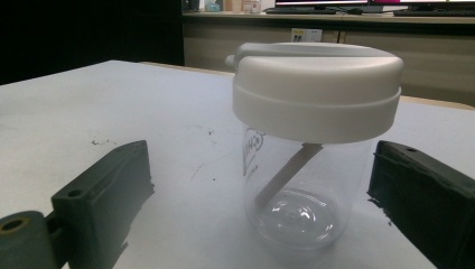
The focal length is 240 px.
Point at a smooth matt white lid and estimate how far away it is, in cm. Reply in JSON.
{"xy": [322, 100], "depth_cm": 9.5}
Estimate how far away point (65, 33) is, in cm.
87.4
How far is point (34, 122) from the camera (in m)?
0.321
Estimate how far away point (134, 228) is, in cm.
17.0
